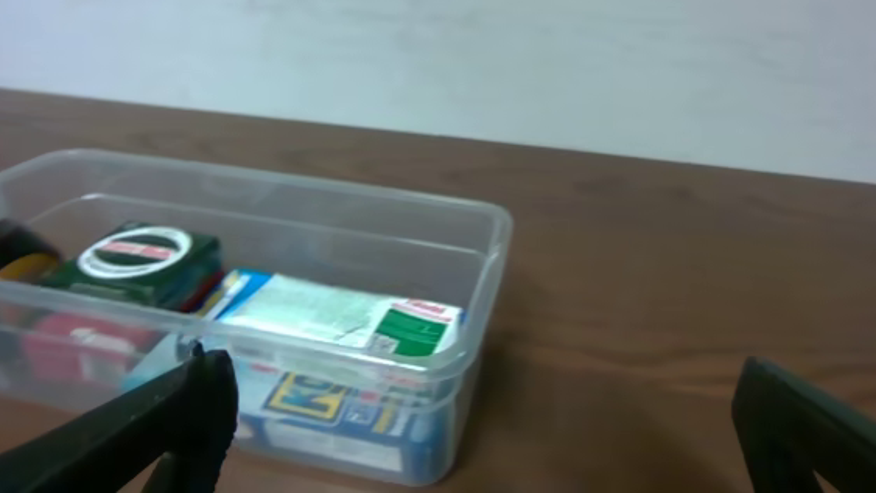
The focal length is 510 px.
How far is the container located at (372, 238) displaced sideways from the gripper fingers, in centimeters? left: 7.2
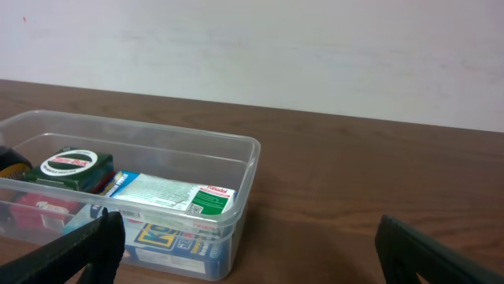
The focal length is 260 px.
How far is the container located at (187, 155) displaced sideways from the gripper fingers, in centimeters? left: 7.9
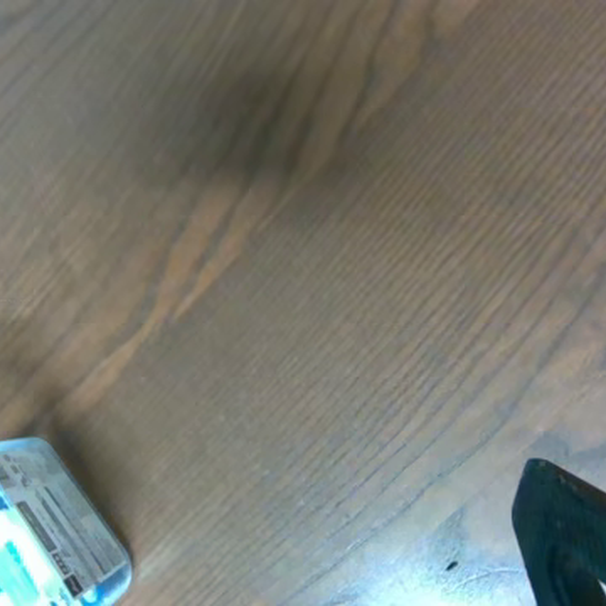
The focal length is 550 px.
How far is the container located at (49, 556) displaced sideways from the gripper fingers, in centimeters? left: 10.0
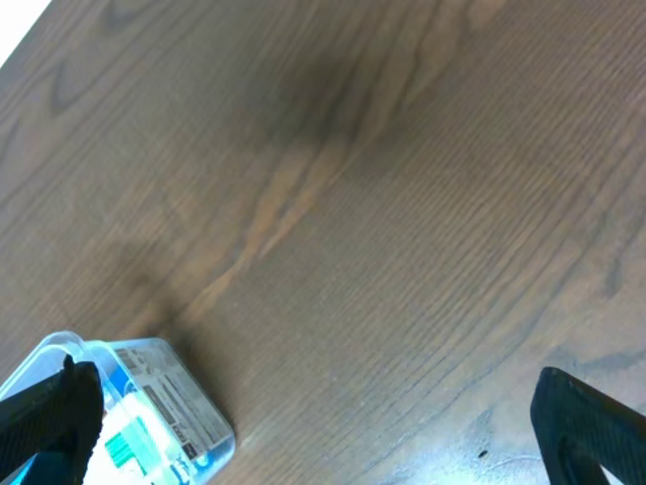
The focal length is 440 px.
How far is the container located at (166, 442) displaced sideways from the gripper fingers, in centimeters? left: 9.4
